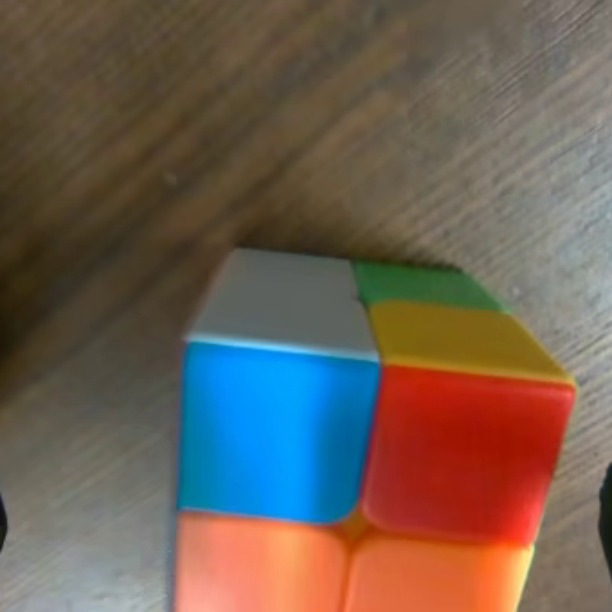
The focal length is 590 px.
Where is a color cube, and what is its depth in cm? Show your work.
Position in the image: (377, 395)
Edge pixels: (183, 428), (559, 447)
Apparent span = √((559 − 183)² + (447 − 428)²) = 376 px
Real span ≈ 4.8 cm
Distance from the camera = focal length × real span / apparent span = 590 × 4.8 / 376 = 7.5 cm
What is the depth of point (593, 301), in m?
0.121
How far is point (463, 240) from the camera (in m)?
0.118
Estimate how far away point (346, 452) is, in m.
0.076
